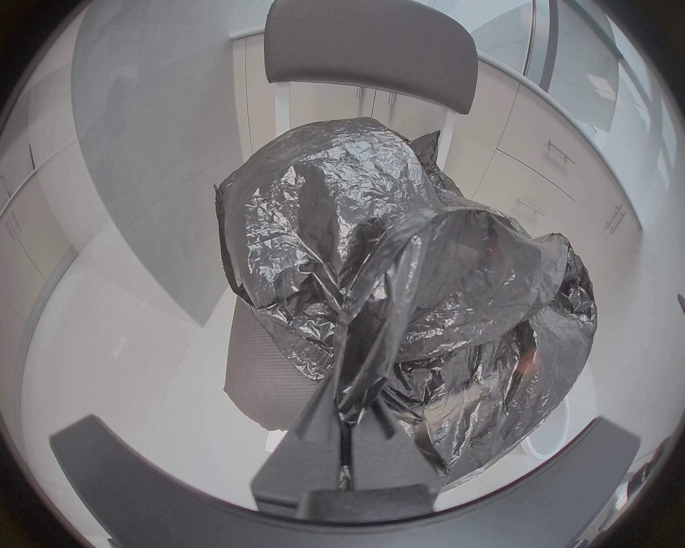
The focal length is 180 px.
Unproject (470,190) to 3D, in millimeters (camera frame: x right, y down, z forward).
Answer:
(418, -275, 494)

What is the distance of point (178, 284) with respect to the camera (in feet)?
1.28

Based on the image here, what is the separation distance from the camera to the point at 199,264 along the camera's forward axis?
0.46 meters

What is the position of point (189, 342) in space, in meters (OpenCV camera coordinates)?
(-0.502, 0.223, 0.480)

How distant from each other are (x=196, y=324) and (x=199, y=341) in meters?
0.06

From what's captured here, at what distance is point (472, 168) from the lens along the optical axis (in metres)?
0.44

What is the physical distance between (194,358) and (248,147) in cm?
70.9

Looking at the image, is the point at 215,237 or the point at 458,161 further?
the point at 215,237

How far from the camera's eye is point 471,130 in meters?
0.36

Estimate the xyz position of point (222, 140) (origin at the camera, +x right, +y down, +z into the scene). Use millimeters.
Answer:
(-353, -396, 408)

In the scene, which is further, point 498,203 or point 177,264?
point 498,203

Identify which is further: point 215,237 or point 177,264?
point 215,237

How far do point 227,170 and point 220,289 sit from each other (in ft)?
1.34

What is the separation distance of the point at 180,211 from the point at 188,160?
0.422 ft

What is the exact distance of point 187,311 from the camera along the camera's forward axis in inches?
17.06

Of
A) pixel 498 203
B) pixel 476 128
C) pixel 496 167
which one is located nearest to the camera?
pixel 476 128

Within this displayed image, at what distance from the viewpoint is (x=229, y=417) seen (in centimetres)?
37.1

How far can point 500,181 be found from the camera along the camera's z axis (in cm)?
43.9

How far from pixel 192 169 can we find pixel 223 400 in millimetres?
623

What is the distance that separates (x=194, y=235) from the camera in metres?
0.42

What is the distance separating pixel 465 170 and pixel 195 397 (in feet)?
3.46

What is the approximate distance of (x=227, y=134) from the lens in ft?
1.37

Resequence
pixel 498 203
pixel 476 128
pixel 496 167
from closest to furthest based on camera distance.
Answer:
pixel 476 128, pixel 496 167, pixel 498 203
